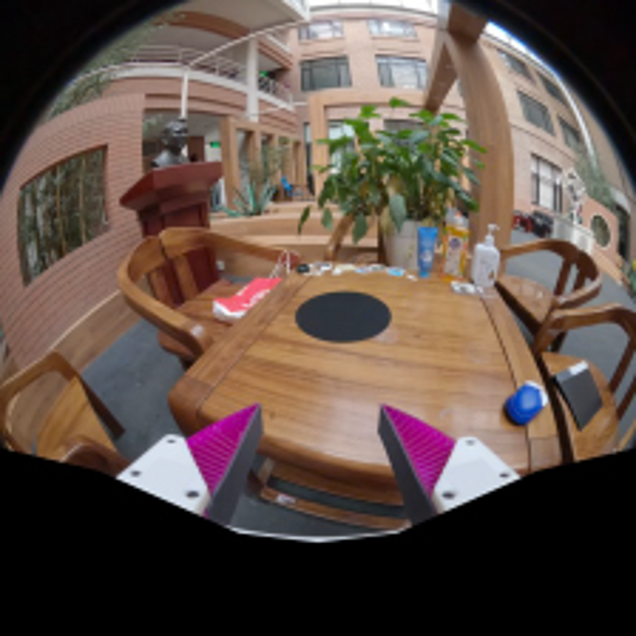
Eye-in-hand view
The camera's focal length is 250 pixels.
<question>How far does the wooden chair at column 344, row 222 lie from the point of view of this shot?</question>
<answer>about 51.3 inches</answer>
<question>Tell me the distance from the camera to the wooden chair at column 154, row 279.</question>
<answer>about 35.1 inches</answer>
